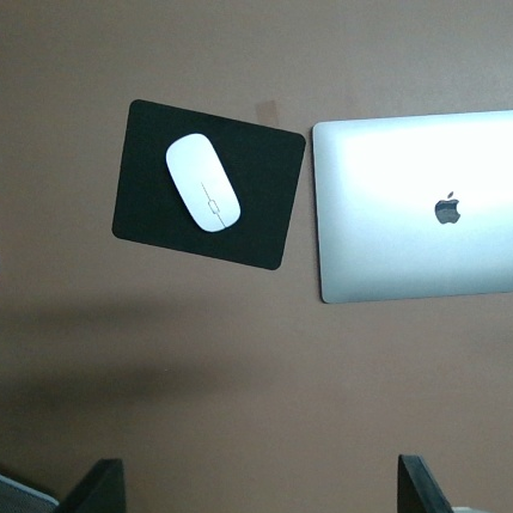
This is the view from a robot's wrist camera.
Tell me which way, left or right, the TCP should go for the silver-grey laptop.
Right.
Would the gripper still be short of the silver-grey laptop after advancing 0.8 m in the direction it points?
No.
Based on the hand-eye camera, up or down to aim at the silver-grey laptop?
Up.
